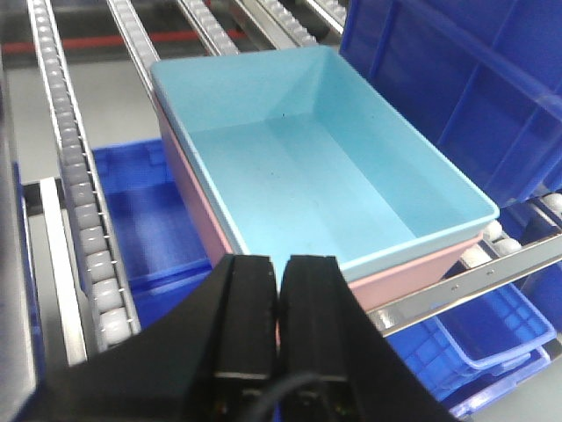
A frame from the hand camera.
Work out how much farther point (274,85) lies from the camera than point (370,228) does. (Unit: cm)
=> 8.6 cm
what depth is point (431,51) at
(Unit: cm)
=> 62.0 cm
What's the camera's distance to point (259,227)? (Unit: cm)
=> 46.8 cm
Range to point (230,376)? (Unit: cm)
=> 7.6 cm
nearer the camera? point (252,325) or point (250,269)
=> point (252,325)
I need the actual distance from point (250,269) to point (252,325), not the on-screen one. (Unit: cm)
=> 2.5 cm
